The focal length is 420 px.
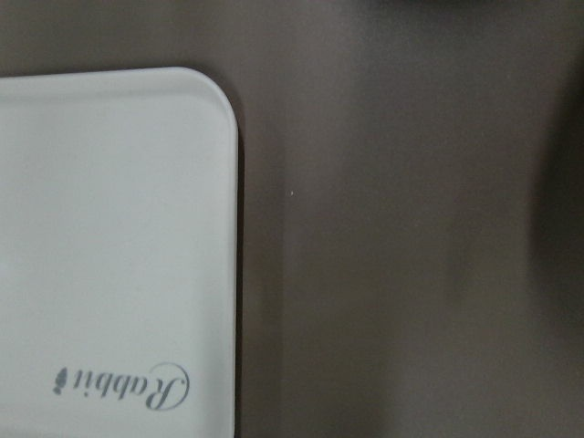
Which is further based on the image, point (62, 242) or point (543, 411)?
point (62, 242)

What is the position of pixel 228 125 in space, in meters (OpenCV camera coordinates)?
(-0.034, -0.049, 0.222)

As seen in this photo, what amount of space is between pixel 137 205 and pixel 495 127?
18.9 centimetres

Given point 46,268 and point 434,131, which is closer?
point 434,131

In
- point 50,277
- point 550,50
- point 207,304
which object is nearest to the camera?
point 550,50

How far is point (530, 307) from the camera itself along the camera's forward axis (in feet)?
0.639

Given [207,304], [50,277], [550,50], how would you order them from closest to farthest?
[550,50] < [207,304] < [50,277]

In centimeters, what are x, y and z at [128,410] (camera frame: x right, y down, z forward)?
(-9.4, 11.0, 24.1)

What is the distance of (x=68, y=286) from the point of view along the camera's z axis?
24.8 cm

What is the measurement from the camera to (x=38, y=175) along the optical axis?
9.86 inches

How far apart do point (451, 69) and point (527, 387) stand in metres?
0.153

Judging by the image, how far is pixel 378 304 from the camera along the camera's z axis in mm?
210

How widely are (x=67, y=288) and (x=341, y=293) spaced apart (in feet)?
0.527

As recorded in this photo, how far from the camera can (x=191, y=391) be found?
0.762 ft

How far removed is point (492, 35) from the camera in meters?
0.195

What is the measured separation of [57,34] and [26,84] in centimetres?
3.5

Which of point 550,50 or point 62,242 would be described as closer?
point 550,50

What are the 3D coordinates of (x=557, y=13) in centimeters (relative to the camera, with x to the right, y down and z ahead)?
(11.9, -9.2, 18.9)

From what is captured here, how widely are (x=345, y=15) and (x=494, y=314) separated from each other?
0.531 ft

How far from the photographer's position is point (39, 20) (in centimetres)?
24.8

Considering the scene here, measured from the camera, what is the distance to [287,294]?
0.220 meters

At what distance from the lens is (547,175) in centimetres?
19.2
